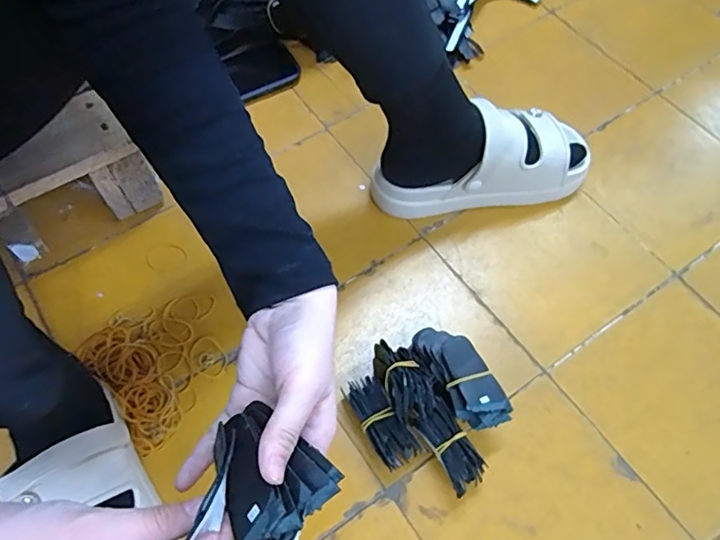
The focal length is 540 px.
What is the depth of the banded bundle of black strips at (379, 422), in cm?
50.8
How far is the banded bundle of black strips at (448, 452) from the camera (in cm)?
49.4
